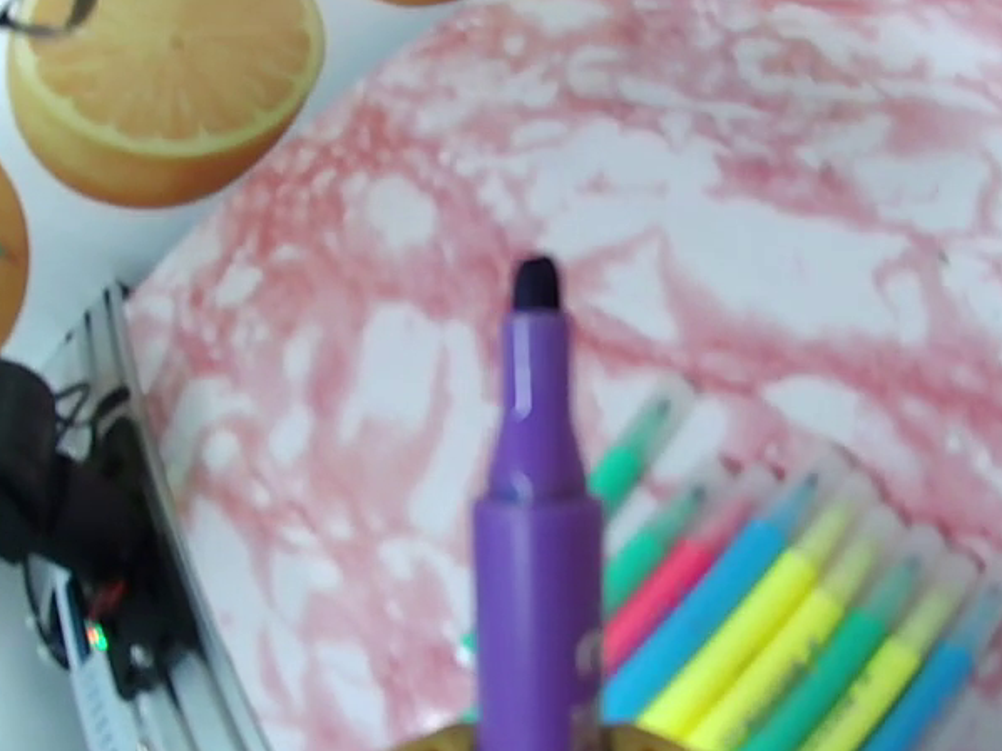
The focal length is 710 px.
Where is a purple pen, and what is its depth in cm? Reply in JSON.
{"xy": [537, 519], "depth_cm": 7.4}
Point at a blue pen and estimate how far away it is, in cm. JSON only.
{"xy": [945, 671], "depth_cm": 17.9}
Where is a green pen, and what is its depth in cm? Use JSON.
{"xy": [872, 621], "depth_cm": 19.6}
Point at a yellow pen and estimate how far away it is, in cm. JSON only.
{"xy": [899, 656], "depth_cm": 18.7}
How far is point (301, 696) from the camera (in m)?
0.268
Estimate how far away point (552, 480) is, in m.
0.077
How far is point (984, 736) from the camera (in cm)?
17.1
